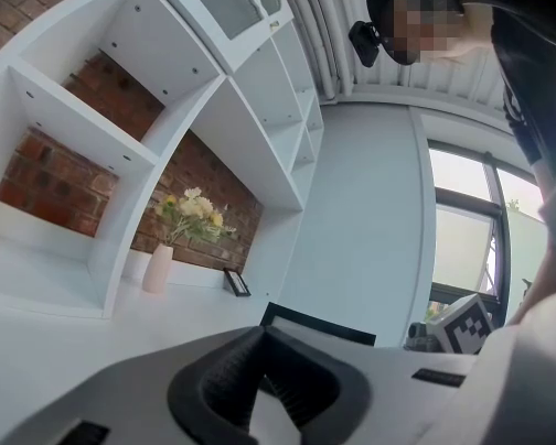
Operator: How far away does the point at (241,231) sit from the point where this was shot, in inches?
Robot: The camera is 36.9 in from the point at (241,231).
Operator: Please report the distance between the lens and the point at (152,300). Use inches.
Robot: It's 11.1 in away.
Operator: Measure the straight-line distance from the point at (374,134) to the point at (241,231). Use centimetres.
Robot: Straight line: 136.1 cm.
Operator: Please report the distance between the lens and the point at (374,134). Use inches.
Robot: The depth is 50.0 in.
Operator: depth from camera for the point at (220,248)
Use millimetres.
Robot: 796 mm.
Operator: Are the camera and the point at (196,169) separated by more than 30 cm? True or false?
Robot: true
